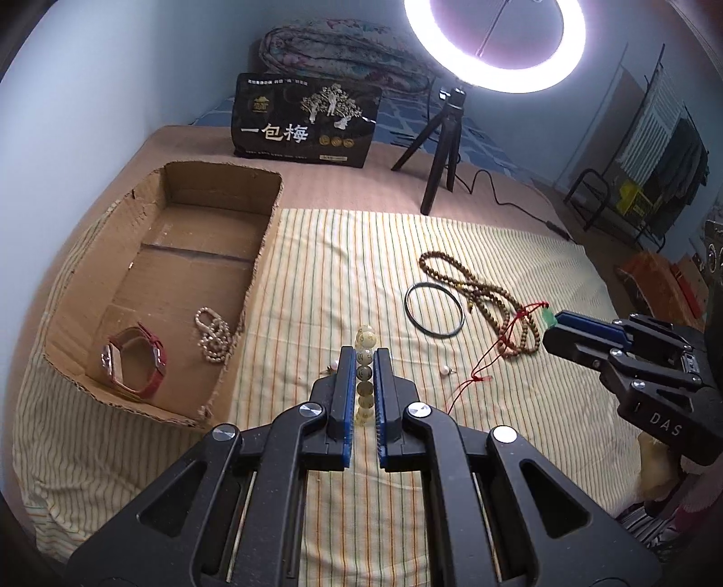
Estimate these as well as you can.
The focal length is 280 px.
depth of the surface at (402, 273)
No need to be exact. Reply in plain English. The surface at (402, 273) lies at roughly 0.31 m from the camera.
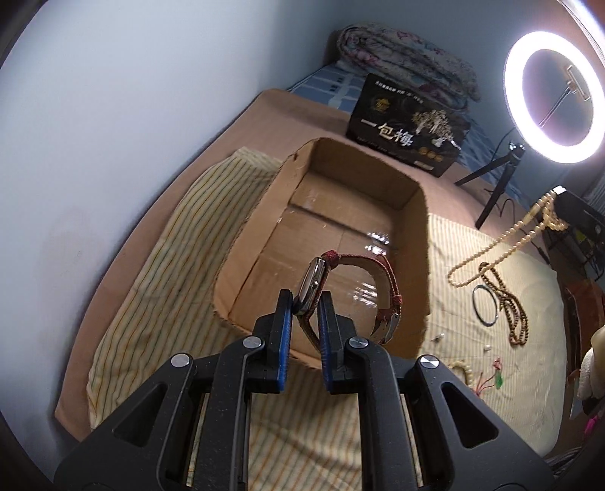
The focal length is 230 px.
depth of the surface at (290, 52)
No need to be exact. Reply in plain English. The surface at (290, 52) lies at roughly 0.49 m from the camera.
